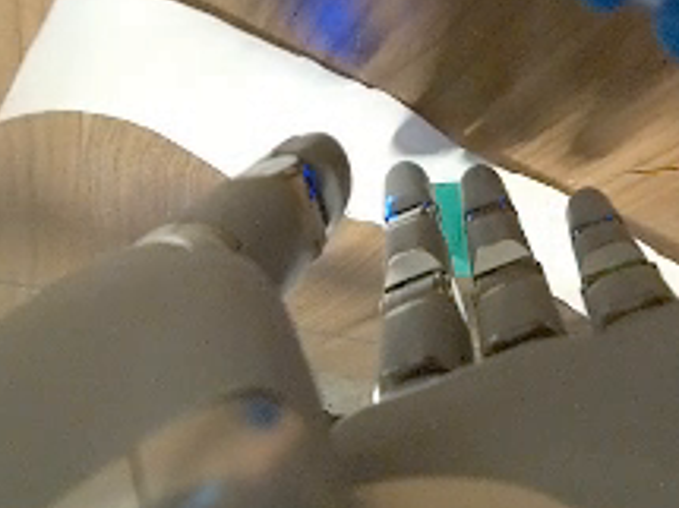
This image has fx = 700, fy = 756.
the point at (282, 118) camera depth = 21.8 cm
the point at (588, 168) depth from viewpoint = 22.0 cm
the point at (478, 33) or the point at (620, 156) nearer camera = The point at (478, 33)
